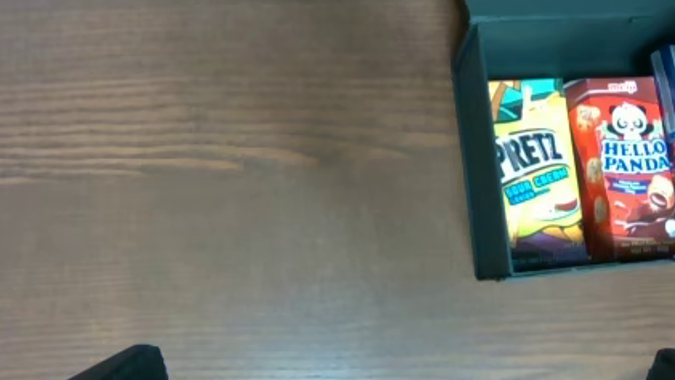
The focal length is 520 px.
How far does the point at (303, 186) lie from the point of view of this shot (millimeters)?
424 millimeters
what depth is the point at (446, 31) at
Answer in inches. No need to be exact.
18 inches
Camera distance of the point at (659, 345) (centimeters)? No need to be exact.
39 centimeters
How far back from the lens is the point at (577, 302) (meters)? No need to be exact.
0.40 meters
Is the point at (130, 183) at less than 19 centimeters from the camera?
nope
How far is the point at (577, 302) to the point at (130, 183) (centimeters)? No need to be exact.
37 centimeters
